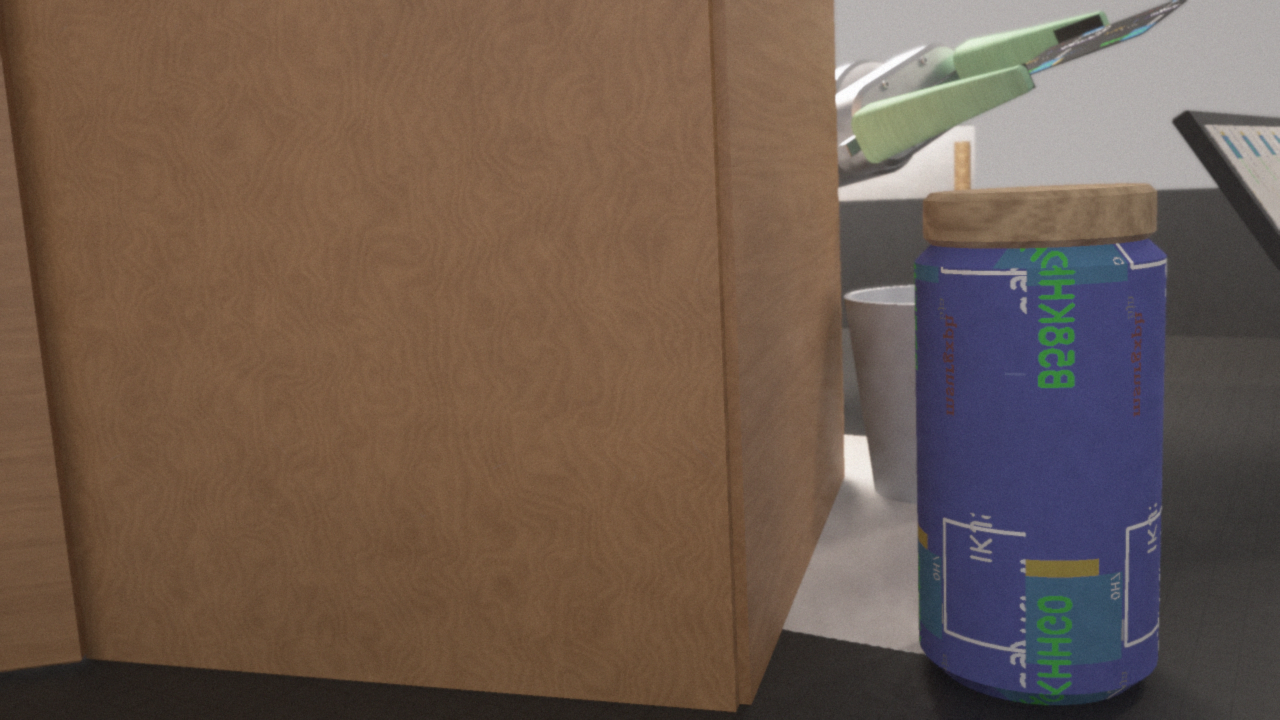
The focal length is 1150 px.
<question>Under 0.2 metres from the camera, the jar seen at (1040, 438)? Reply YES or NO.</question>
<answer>NO</answer>
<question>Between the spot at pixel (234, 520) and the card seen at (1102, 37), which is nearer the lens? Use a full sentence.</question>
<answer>Weighing the card seen at (1102, 37) against the spot at pixel (234, 520) for camera distance, the nearer is the spot at pixel (234, 520).</answer>
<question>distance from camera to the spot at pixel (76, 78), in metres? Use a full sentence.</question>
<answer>From the viewpoint of this photo, the spot at pixel (76, 78) is 0.359 metres away.</answer>
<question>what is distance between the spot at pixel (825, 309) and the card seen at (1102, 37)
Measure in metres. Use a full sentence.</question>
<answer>Going straight from the spot at pixel (825, 309) to the card seen at (1102, 37) covers 0.203 metres.</answer>
